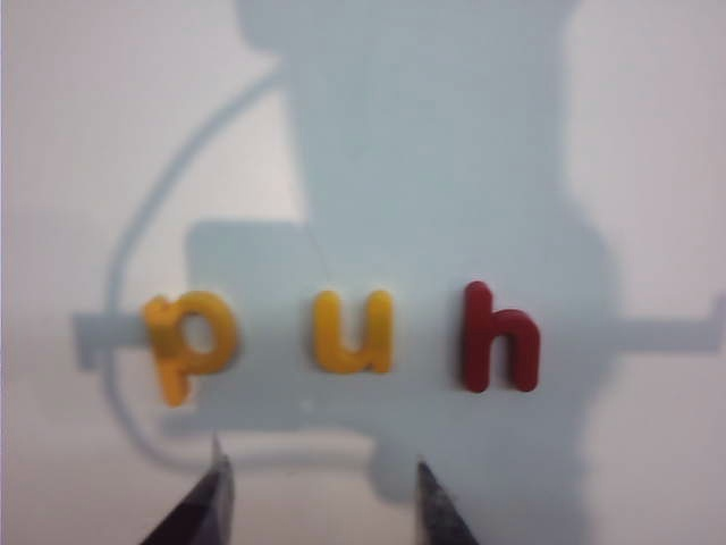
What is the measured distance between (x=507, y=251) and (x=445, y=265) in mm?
18

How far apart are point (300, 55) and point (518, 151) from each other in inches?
2.43

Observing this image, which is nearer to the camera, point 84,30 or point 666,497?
point 84,30

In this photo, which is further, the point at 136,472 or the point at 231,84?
the point at 136,472

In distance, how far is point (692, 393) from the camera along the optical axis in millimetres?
154

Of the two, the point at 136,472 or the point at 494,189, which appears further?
the point at 136,472

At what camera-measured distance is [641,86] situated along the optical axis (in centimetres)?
13.2

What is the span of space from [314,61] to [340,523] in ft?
0.46

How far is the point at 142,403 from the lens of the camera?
157 mm

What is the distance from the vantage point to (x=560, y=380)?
15.3 cm

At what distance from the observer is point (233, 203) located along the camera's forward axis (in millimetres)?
141

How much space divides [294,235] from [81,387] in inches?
3.18

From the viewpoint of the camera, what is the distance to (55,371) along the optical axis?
0.507 ft

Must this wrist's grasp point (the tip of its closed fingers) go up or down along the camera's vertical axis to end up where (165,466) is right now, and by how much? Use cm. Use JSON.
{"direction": "down", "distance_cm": 2.4}

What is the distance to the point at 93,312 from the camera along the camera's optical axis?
0.15 metres

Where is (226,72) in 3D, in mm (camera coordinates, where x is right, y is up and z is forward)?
(-37, 51, 132)

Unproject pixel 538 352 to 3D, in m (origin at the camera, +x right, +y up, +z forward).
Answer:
(0.047, -0.023, 0.145)

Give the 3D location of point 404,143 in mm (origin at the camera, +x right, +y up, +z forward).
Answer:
(9, 34, 136)

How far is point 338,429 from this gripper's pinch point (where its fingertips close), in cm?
6.4

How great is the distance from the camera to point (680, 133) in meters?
0.13

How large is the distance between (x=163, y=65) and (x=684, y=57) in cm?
13.1

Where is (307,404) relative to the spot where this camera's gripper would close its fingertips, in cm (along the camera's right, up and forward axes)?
(-1.0, -0.3, 6.1)

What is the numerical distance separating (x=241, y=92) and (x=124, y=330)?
7.6 centimetres

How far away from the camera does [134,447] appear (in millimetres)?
161

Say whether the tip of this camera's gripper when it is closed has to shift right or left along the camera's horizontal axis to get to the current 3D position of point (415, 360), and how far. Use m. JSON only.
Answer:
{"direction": "right", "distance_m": 0.023}
